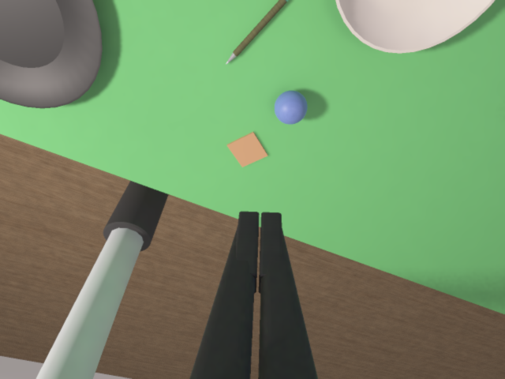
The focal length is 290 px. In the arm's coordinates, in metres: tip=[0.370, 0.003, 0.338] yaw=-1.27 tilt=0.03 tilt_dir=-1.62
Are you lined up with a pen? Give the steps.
Pen: pixel (257, 28)
Where the gripper would land: (260, 44)
Gap right in the picture: about -0.004 m
Gap up in the picture: about 0.018 m
Picture right, in the arm's axes = (cos(yaw), sin(yaw)) = (cos(-1.27), sin(-1.27)) = (0.296, -0.955)
Picture up, in the arm's axes = (-sin(yaw), cos(yaw)) = (0.955, 0.296)
Move = gap right * picture right + gap up * picture up = -0.004 * (0.296, -0.955) + 0.018 * (0.955, 0.296) = (0.016, 0.009) m
New position = tip + move = (0.370, 0.003) + (0.016, 0.009) = (0.386, 0.012) m
Distance to move = sqrt(0.016^2 + 0.009^2) = 0.018 m
Lined up (within 0.02 m)? 0.018 < 0.02, so yes
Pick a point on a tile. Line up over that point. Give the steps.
Tile: pixel (247, 149)
Where the gripper would land: (260, 44)
Gap right in the picture: about -0.017 m
Gap up in the picture: about -0.148 m
Picture right, in the arm's axes = (cos(yaw), sin(yaw)) = (cos(-1.27), sin(-1.27)) = (0.296, -0.955)
Picture up, in the arm's axes = (-sin(yaw), cos(yaw)) = (0.955, 0.296)
Move = gap right * picture right + gap up * picture up = -0.017 * (0.296, -0.955) + (-0.148) * (0.955, 0.296) = (-0.146, -0.028) m
New position = tip + move = (0.370, 0.003) + (-0.146, -0.028) = (0.224, -0.025) m
Distance to move = sqrt((-0.146)^2 + (-0.028)^2) = 0.149 m
Already lined up (within 0.02 m)? 0.149 >= 0.02, so no
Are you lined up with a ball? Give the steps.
Ball: pixel (290, 107)
Where the gripper would land: (260, 44)
Gap right in the picture: about 0.038 m
Gap up in the picture: about -0.062 m
Picture right, in the arm's axes = (cos(yaw), sin(yaw)) = (cos(-1.27), sin(-1.27)) = (0.296, -0.955)
Picture up, in the arm's axes = (-sin(yaw), cos(yaw)) = (0.955, 0.296)
Move = gap right * picture right + gap up * picture up = 0.038 * (0.296, -0.955) + (-0.062) * (0.955, 0.296) = (-0.048, -0.055) m
New position = tip + move = (0.370, 0.003) + (-0.048, -0.055) = (0.322, -0.052) m
Distance to move = sqrt((-0.048)^2 + (-0.055)^2) = 0.073 m
Lined up (within 0.02 m)? 0.073 >= 0.02, so no
